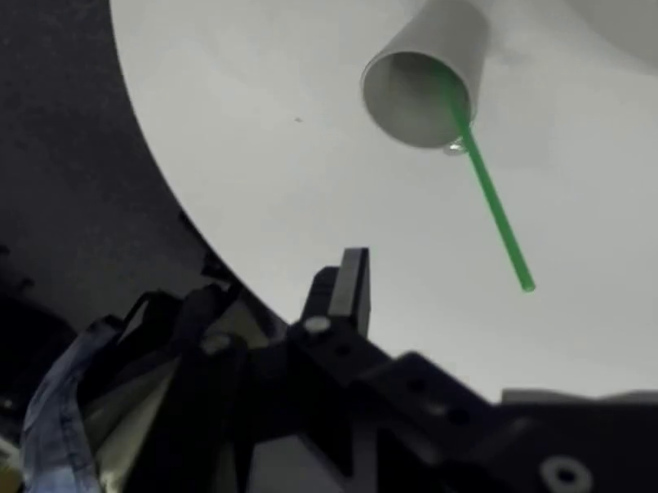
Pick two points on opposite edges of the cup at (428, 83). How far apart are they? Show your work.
Real size ≈ 12.5 cm
Endpoints: (384, 130), (488, 22)
Apparent size = √((488 − 384)² + (130 − 22)²) = 150 px
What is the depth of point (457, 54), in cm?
38.9
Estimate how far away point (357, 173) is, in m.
0.64
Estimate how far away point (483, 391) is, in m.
0.93
